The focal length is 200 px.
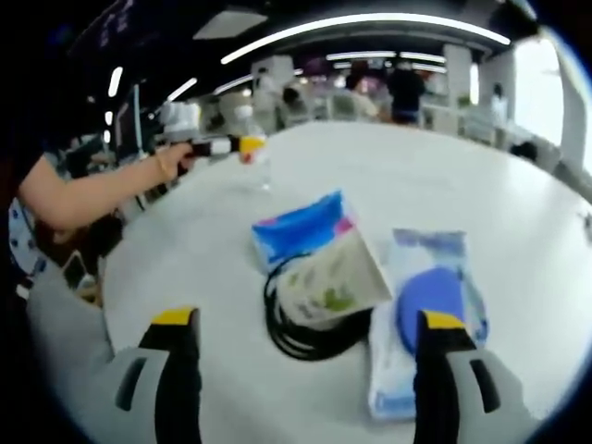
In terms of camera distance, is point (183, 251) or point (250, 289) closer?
point (250, 289)

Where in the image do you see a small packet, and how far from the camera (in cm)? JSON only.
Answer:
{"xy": [331, 278], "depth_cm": 13.0}

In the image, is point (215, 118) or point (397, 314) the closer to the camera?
point (397, 314)

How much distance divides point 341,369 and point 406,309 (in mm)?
78

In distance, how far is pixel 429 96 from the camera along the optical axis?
3.352 metres

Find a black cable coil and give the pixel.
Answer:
(305, 335)

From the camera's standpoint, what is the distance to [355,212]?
29.8 cm

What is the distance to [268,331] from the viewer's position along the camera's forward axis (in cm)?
16.7

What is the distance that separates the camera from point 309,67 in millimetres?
2731

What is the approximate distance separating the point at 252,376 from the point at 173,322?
0.104 meters

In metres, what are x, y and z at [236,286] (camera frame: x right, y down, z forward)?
(-0.081, 0.072, 0.217)

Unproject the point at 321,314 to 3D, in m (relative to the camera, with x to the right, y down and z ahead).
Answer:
(0.013, 0.068, 0.138)

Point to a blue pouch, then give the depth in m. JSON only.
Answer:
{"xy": [301, 229], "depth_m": 0.248}

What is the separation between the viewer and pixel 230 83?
12.814 ft

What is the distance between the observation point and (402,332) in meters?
0.135

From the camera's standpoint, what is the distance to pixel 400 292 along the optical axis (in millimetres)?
170

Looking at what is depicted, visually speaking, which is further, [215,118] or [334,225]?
[215,118]

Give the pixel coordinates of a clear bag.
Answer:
(393,375)

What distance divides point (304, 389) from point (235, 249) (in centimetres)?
20.6

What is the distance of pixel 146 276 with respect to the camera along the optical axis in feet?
0.799

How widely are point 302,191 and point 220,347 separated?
0.298m
